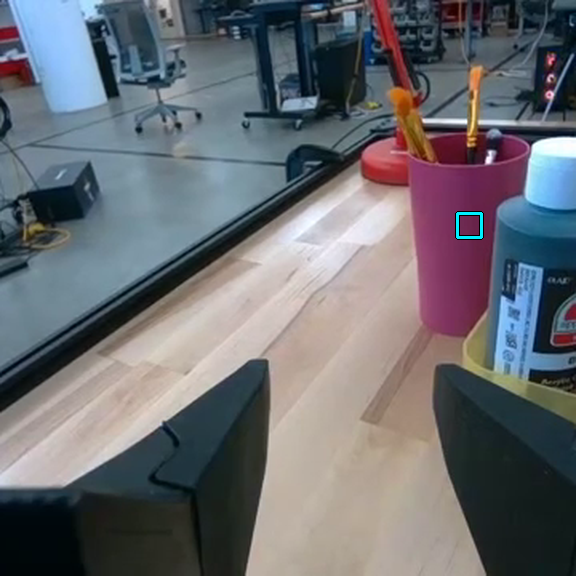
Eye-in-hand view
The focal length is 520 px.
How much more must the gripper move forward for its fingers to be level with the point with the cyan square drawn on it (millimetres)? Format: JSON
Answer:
{"result_mm": 222}
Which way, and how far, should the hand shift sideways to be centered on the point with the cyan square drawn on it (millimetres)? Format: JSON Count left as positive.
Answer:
{"left_mm": -91}
